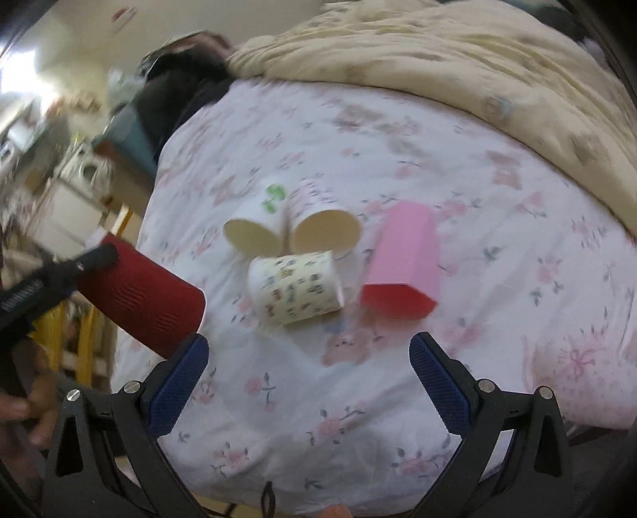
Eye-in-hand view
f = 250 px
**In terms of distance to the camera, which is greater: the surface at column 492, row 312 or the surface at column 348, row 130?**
The surface at column 348, row 130.

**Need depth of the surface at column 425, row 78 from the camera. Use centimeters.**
~27.3 centimetres.

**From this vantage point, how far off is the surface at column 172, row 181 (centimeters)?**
~46.0 centimetres.

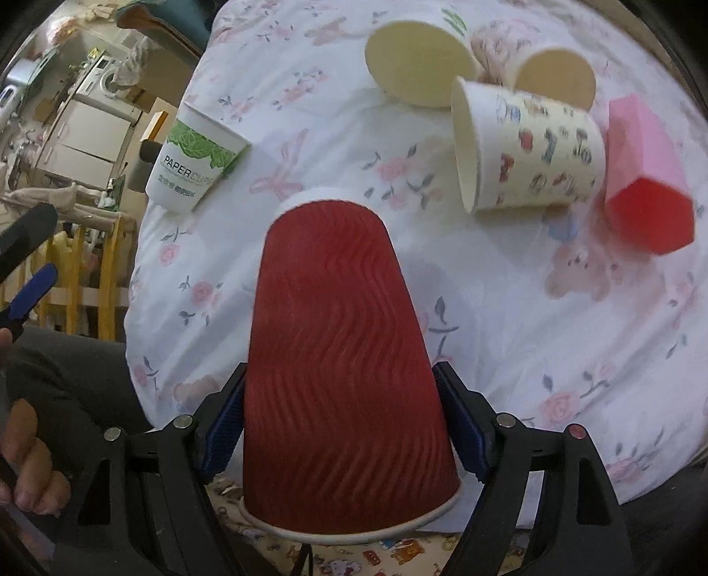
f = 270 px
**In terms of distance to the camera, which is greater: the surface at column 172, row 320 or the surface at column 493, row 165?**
The surface at column 172, row 320.

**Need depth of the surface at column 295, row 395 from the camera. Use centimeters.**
~7.4 centimetres.

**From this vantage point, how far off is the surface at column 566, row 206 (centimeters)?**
~11.0 centimetres.

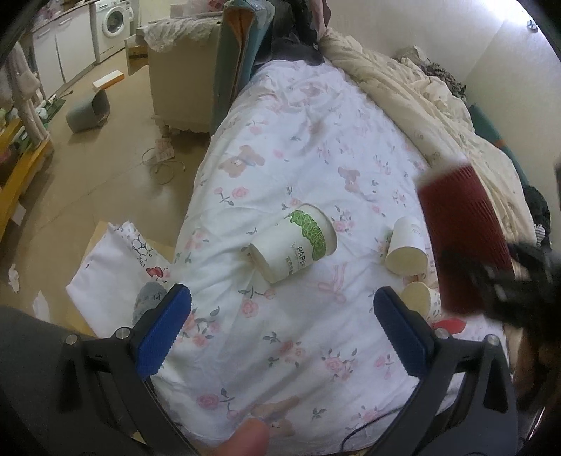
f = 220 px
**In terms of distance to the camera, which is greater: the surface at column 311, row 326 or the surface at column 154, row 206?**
The surface at column 154, row 206.

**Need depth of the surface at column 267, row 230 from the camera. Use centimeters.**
~23.2 centimetres.

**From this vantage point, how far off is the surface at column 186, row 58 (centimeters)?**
~49.0 centimetres.

